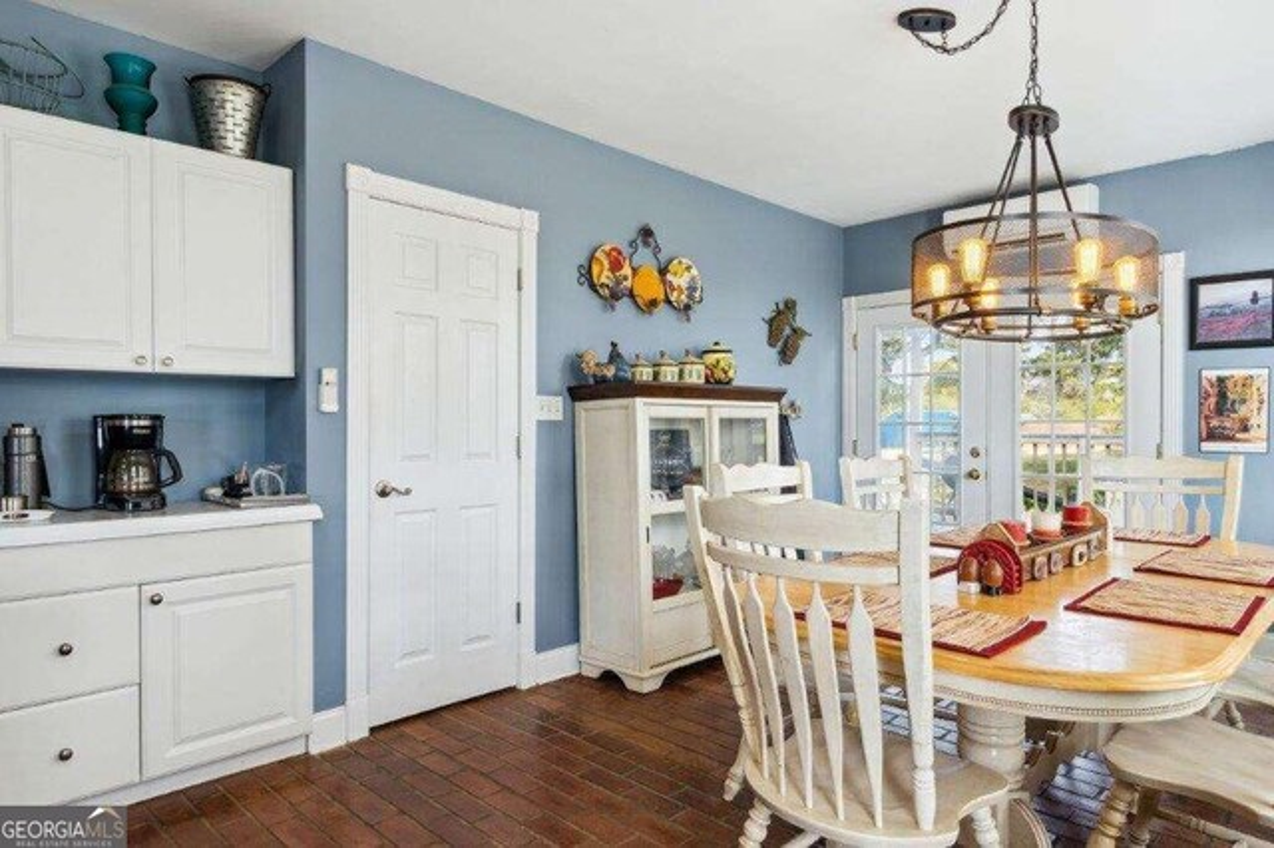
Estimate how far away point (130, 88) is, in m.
2.600
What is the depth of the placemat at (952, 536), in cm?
277.1
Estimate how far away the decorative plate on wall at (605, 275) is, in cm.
377.5
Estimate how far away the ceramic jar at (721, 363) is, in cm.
388.5
